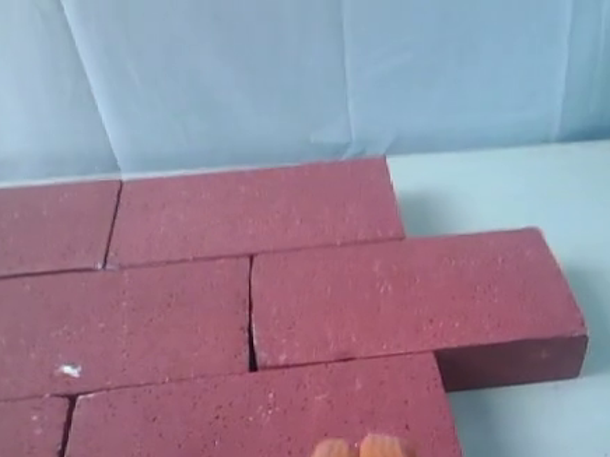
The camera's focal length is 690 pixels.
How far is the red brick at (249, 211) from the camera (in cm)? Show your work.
True size ≈ 23.3 cm
Edges: (116, 224), (394, 198)
Size in the image = √((394 - 116)² + (224 - 198)²) = 279 px
Depth = focal length × true size / size in the image = 690 × 23.3 / 279 = 57.6 cm
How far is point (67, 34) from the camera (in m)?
0.611
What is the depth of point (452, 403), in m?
0.506
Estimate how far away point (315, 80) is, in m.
0.661
